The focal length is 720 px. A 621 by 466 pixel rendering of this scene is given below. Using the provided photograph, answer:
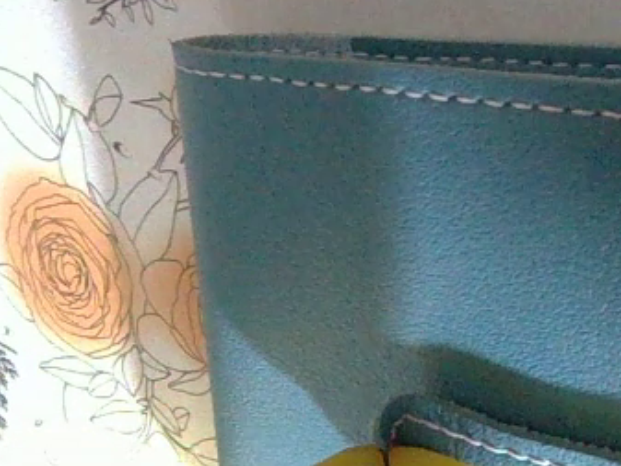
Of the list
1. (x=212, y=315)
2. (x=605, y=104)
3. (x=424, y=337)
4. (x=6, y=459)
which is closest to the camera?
(x=605, y=104)

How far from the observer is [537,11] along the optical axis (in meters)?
0.083

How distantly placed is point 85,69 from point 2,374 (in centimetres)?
8.7

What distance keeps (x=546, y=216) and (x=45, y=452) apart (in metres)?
0.148

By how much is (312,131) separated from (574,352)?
0.132ft

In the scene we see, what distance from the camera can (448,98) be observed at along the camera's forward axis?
77mm

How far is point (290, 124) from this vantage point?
0.090m

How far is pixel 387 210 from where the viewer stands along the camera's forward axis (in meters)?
0.085

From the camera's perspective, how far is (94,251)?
145mm

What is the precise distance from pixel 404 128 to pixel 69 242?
3.56 inches

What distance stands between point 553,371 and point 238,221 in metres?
0.047

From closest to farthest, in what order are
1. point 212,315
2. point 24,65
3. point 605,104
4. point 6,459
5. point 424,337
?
point 605,104 → point 424,337 → point 212,315 → point 24,65 → point 6,459

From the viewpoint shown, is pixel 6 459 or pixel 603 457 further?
pixel 6 459

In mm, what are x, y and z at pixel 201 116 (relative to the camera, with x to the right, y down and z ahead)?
(-14, -16, 99)

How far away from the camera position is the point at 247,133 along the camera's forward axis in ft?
0.312

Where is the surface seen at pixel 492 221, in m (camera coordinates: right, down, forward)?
(0.020, -0.001, 0.078)

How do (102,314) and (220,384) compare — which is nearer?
(220,384)

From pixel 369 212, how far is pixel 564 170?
25 millimetres

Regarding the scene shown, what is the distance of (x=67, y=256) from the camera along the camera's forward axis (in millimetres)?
151

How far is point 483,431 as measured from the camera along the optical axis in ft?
0.277

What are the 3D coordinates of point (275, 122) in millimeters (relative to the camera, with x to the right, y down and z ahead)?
(-4, -14, 92)

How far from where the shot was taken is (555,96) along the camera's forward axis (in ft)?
0.231
